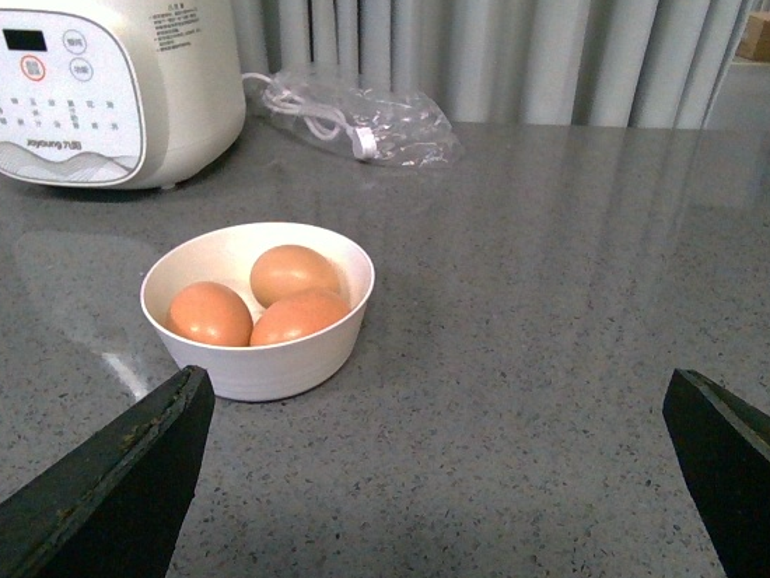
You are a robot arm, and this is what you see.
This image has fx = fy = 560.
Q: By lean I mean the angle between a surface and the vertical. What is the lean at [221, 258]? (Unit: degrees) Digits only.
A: 20
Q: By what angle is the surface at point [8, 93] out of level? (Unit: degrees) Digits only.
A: 89
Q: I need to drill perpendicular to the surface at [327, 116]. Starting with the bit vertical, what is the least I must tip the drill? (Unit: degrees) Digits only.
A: 58
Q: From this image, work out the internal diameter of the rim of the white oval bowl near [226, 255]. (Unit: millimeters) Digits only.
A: 113
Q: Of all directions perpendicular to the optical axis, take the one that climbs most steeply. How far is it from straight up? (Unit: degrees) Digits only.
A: 34
